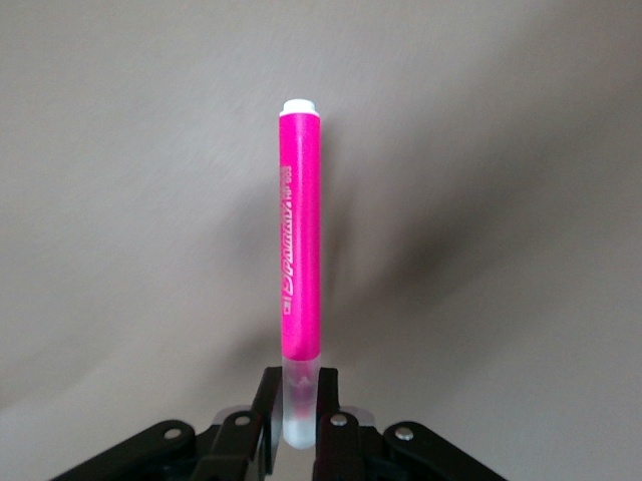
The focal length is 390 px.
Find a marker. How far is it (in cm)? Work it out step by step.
Location: (299, 122)
Opposite edges: (299, 99), (302, 448)
Apparent size = √((302 - 299)² + (448 - 99)²) = 349 px
Actual size ≈ 13.1 cm
Depth = focal length · actual size / apparent size = 390 · 13.1 / 349 = 14.6 cm
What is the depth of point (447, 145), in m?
0.19
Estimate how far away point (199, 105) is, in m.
0.18
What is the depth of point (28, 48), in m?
0.18
